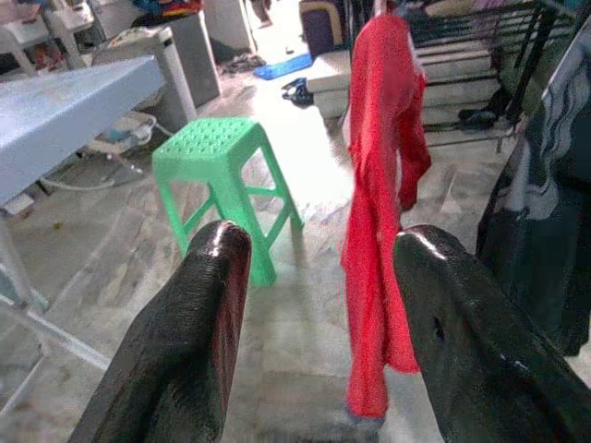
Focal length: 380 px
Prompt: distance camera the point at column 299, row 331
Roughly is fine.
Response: 0.97m

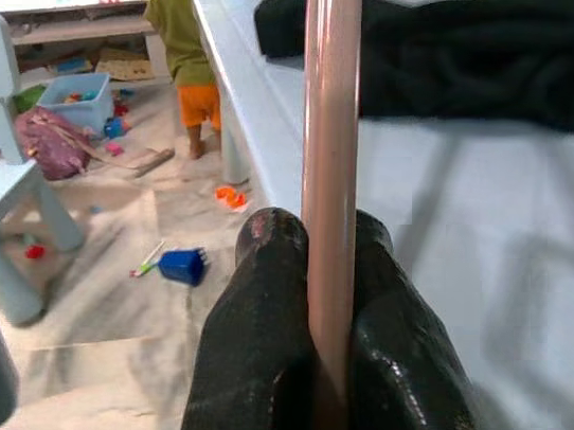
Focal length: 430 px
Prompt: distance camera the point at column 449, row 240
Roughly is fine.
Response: 0.17m

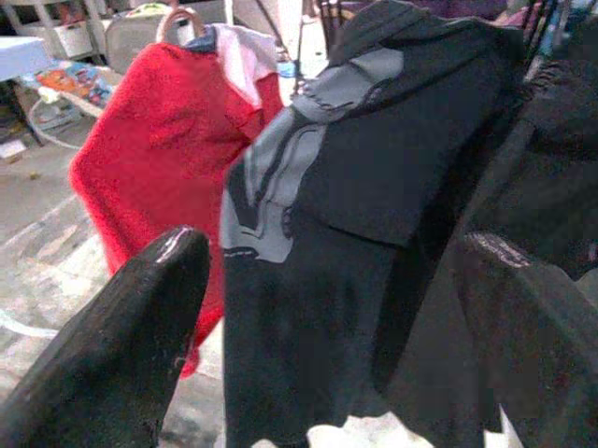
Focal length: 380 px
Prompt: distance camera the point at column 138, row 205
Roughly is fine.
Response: 0.42m

